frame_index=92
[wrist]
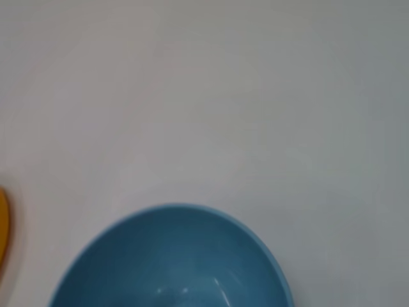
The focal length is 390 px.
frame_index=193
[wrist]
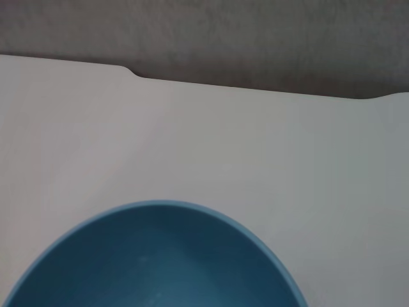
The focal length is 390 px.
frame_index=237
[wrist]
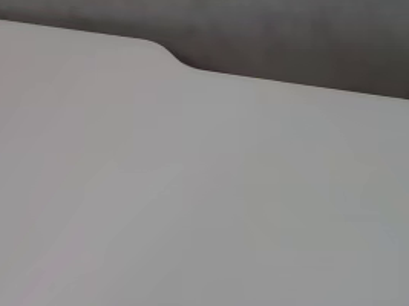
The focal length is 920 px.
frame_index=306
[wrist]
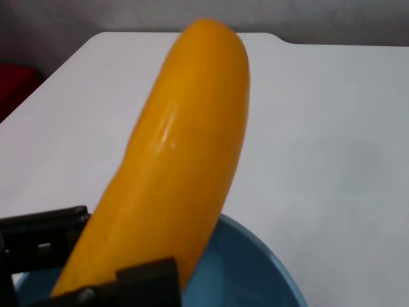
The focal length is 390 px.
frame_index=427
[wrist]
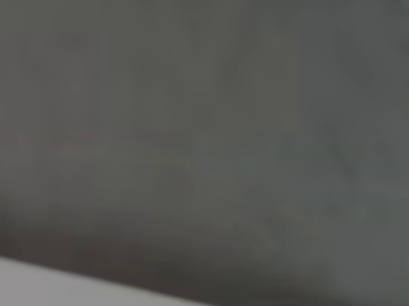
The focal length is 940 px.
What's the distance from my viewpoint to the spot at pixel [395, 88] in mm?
507 mm or so.
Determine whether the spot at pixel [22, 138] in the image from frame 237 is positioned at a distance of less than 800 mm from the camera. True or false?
True
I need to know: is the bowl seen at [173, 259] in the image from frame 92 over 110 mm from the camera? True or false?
True
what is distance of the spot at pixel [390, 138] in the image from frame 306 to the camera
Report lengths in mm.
That's 363 mm.
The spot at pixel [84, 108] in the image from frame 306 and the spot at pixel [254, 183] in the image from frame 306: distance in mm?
331 mm
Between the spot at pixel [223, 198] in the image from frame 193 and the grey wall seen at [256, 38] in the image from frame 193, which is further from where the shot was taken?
The more distant is the grey wall seen at [256, 38] in the image from frame 193.
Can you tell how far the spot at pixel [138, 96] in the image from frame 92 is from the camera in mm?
Around 422 mm.
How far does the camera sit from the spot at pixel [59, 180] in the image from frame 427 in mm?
I'd estimate 571 mm.
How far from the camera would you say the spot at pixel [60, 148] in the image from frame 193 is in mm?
Close to 491 mm.
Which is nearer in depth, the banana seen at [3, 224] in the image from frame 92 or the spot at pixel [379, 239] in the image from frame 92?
Looks like the spot at pixel [379, 239] in the image from frame 92.
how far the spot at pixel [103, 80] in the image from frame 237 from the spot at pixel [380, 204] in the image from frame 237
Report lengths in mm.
roughly 228 mm
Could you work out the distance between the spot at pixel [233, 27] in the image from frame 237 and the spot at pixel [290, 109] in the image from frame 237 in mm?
75 mm
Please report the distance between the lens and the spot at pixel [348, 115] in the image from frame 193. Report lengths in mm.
Roughly 451 mm from the viewpoint.
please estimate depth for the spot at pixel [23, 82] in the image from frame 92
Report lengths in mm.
Maybe 502 mm.
